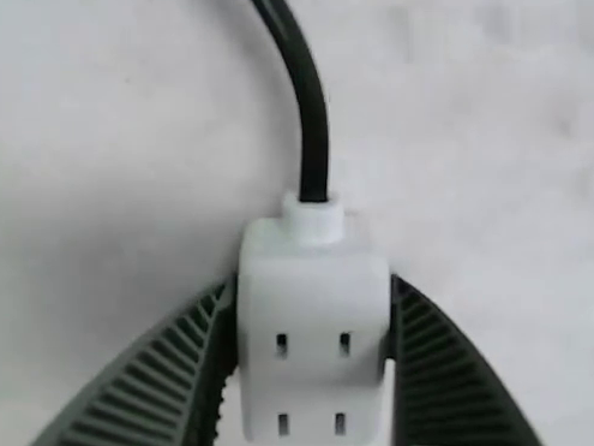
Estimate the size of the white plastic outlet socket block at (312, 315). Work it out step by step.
Actual size ≈ 5.3 cm
Edges: (309, 442), (316, 205)
Size in the image = sqrt((316 - 309)^2 + (442 - 205)^2) = 237 px
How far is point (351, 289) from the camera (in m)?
0.108
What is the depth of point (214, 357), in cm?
10.1
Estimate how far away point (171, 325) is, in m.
0.106
